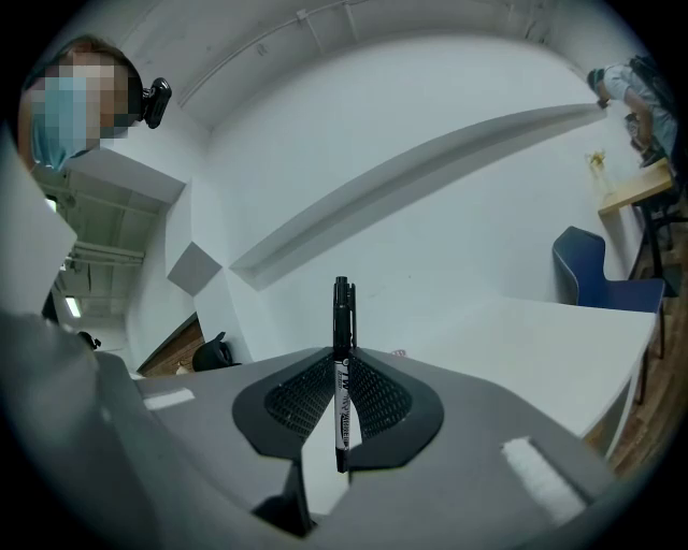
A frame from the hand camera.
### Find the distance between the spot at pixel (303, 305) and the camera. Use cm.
81.1 centimeters

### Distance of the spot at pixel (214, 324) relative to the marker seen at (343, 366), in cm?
101.5 centimeters

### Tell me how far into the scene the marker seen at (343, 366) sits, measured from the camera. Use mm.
101 millimeters

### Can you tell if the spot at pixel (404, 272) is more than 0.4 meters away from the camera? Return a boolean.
True

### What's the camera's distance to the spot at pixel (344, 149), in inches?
24.8 inches

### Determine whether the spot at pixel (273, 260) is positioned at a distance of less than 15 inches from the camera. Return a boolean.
False

